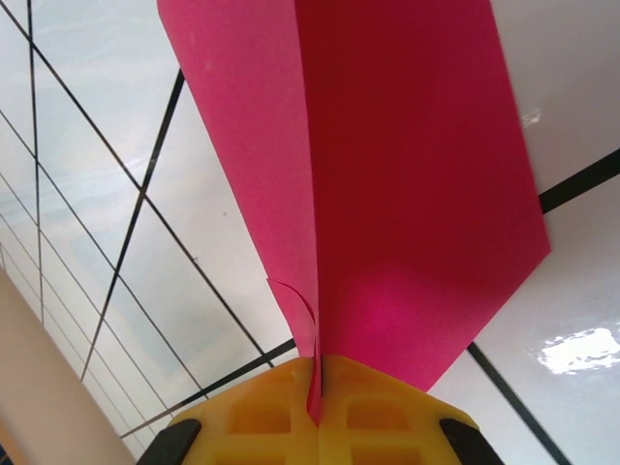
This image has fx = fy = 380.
Question: In terms of distance from the camera, does the spot at pixel (267,179) exceed the spot at pixel (272,430)? Reply YES or NO.
Answer: YES

Question: In terms of distance from the camera, does the spot at pixel (80,360) exceed the spot at pixel (437,62)? Reply YES or NO.
Answer: YES

Question: In terms of distance from the camera, does the spot at pixel (248,124) exceed the spot at pixel (74,68)? Reply YES or NO.
Answer: NO

Question: Give me the range from the camera to the spot at pixel (583,35). In inches, please.
Answer: Depth: 2.5 inches.

Question: For the log: distance between the spot at pixel (248,124) and the spot at pixel (272,430) in inches?
Answer: It comes to 3.5 inches.

